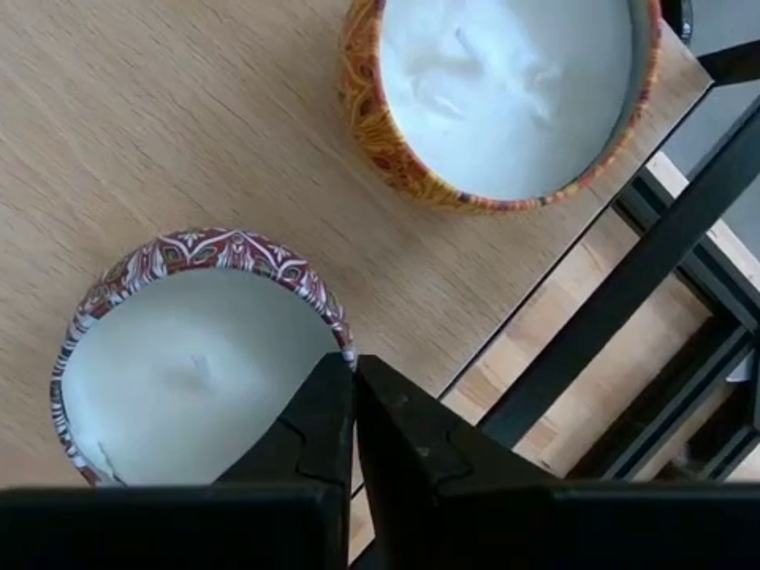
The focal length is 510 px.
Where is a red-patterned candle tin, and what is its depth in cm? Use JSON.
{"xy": [197, 372], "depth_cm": 10.8}
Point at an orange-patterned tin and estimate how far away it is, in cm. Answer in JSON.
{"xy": [509, 95], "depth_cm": 10.5}
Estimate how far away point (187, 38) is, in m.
0.118
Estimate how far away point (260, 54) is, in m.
0.120
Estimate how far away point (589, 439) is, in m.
0.335
